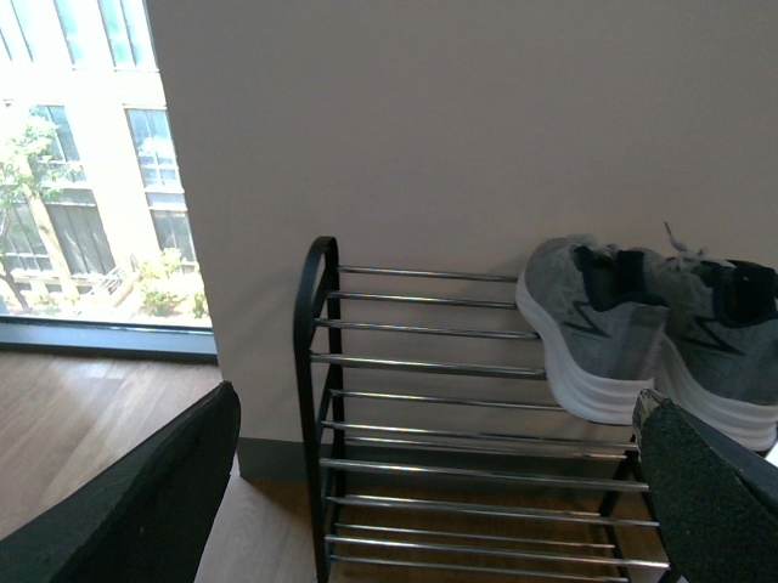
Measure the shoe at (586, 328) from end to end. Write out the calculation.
Real size ~ 13.8 cm
Endpoints: (570, 412), (602, 248)
Size in pixels = sqrt((602 - 570)**2 + (412 - 248)**2) = 167 px
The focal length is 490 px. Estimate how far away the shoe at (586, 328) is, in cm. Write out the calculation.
Distance from the camera = focal length * real size / size in pixels = 490 * 13.8 / 167 = 40.5 cm
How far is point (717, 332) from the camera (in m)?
0.34
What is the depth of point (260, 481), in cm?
85.5
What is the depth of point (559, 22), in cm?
44.4
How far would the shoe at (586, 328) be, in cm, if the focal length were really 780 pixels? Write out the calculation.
Distance from the camera = focal length * real size / size in pixels = 780 * 13.8 / 167 = 64.5 cm
